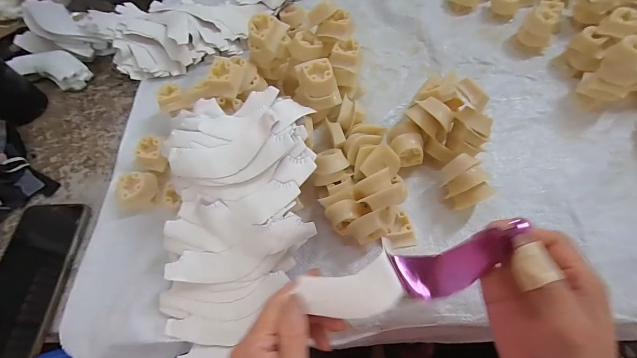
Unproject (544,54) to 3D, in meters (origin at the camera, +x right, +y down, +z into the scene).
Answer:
(0.331, -0.183, 0.437)

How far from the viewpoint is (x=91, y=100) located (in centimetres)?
44.8

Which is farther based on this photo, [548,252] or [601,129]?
[601,129]

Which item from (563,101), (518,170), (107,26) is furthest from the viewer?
(107,26)

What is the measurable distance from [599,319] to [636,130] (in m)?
0.340

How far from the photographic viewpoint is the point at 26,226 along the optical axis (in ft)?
1.158

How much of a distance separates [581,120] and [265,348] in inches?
18.00

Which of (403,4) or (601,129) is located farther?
(403,4)

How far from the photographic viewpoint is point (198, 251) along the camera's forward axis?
0.286m

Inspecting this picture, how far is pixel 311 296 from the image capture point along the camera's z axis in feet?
0.705

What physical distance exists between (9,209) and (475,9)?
28.40 inches

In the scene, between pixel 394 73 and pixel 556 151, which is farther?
pixel 394 73

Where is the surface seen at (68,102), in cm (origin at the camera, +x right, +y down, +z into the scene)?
(-37.7, -11.5, 45.0)

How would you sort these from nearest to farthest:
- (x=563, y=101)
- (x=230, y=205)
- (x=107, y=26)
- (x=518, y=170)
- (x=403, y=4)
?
(x=230, y=205), (x=518, y=170), (x=563, y=101), (x=107, y=26), (x=403, y=4)

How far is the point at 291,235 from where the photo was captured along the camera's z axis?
277 millimetres

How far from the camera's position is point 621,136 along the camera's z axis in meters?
0.363

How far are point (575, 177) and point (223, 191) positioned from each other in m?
0.393

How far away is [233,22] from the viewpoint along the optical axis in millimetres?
463

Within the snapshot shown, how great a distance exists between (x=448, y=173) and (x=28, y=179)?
1.685 ft

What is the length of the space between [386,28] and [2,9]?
0.659 m

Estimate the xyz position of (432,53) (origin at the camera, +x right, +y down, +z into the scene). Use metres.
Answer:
(0.168, -0.185, 0.438)

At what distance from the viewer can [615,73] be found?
35.1 cm

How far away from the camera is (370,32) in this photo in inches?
18.72
